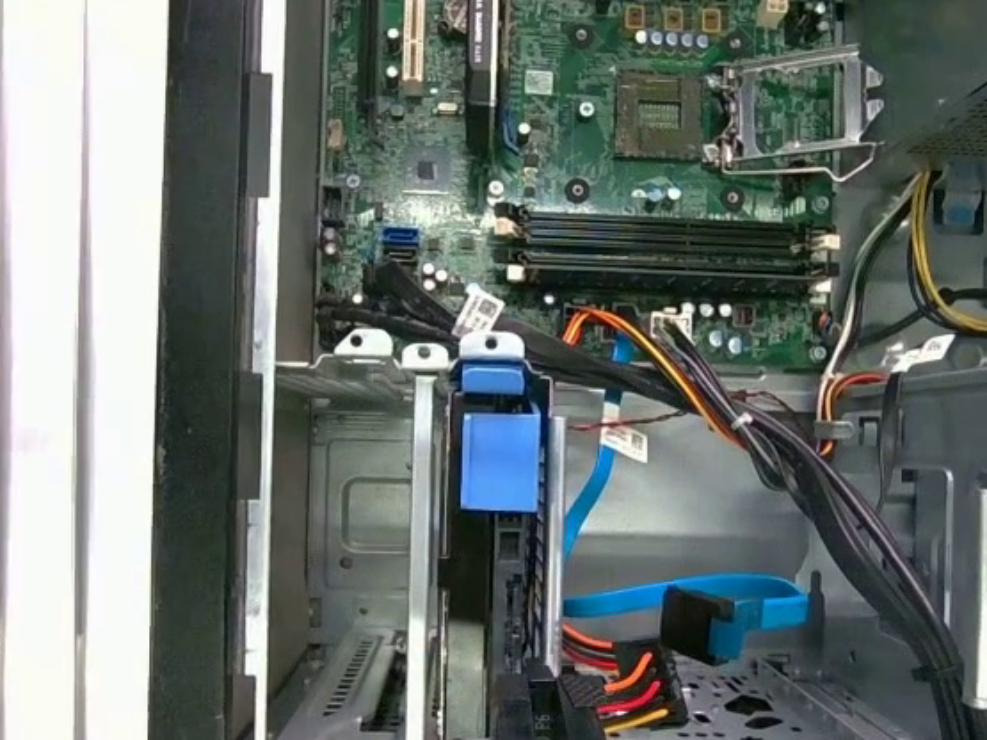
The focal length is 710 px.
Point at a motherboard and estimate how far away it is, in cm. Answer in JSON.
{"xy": [557, 155], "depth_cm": 33.6}
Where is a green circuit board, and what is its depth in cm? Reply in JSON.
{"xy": [580, 72], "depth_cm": 33.7}
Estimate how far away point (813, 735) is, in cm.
27.3
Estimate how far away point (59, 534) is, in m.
0.343
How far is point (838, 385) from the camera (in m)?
0.321
